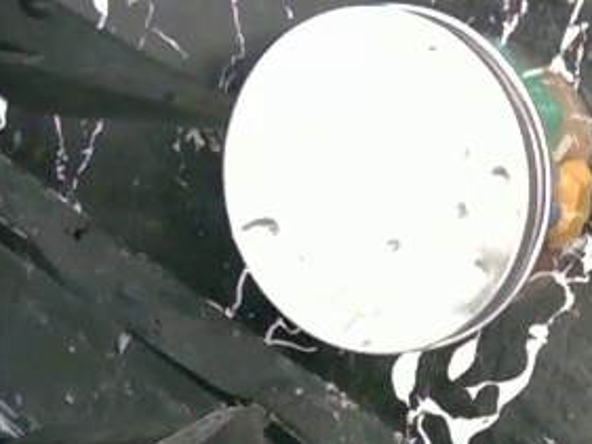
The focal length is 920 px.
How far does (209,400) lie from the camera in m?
0.342

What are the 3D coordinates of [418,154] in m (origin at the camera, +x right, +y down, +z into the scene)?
(0.028, -0.016, 0.214)

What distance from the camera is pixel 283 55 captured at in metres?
0.230

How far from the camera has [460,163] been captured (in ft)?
0.682

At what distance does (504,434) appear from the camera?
27.4 cm

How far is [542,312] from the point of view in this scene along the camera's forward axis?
0.868 feet

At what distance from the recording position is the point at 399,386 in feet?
0.963

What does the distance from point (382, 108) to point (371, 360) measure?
10.8cm

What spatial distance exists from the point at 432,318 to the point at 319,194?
41 millimetres

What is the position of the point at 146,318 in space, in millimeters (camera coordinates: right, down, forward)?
(-53, 36, 358)

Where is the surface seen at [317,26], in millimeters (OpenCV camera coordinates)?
(6, -46, 224)

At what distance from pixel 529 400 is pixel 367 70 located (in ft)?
0.379

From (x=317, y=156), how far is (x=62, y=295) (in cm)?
18.0

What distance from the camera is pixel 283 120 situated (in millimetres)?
232

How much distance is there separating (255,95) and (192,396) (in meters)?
0.148

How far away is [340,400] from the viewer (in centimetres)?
31.4

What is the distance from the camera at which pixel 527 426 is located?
269 millimetres
